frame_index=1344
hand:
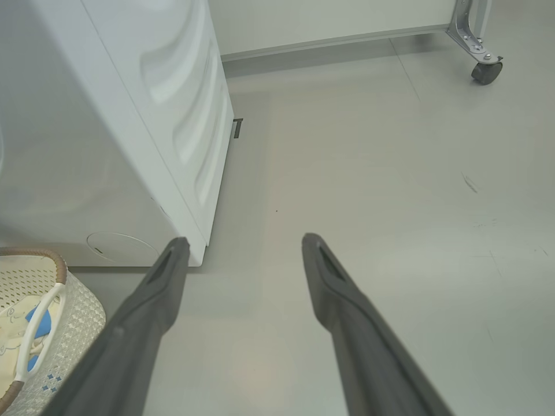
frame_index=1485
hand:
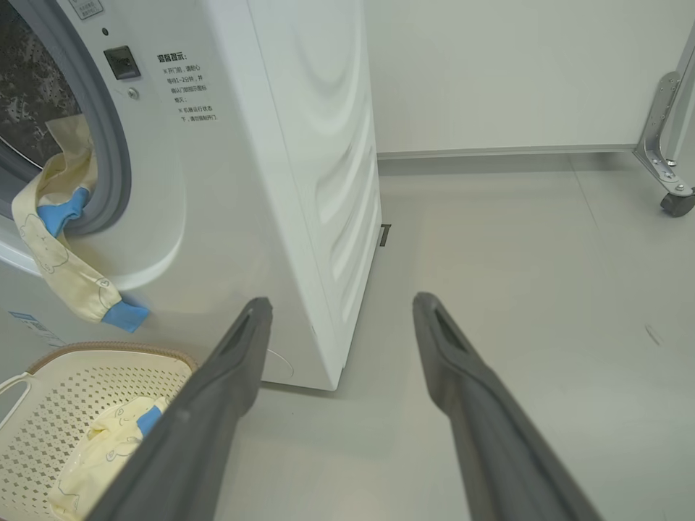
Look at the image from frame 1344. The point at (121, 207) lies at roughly thirty-three centimetres from the camera.
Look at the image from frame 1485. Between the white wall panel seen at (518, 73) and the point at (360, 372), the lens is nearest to the point at (360, 372).
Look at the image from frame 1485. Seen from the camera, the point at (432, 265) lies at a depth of seventy-three centimetres.
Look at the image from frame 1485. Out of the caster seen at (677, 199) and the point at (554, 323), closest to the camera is the point at (554, 323).
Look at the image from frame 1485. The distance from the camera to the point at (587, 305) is sixty-one centimetres.
